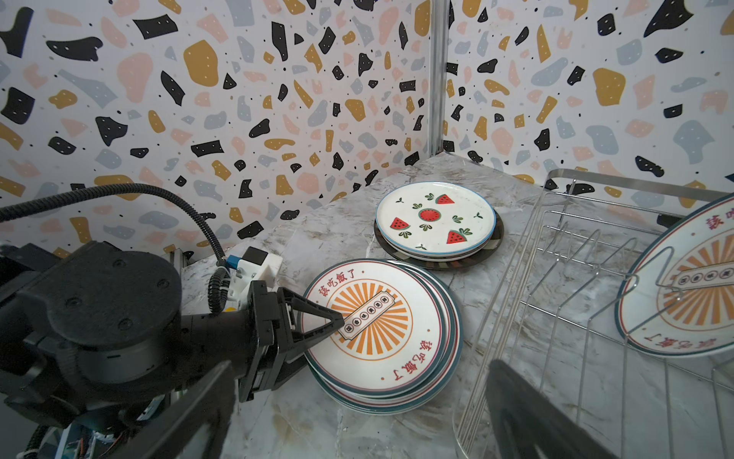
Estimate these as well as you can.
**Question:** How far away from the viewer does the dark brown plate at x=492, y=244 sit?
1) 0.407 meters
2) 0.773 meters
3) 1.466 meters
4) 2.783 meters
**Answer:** 1

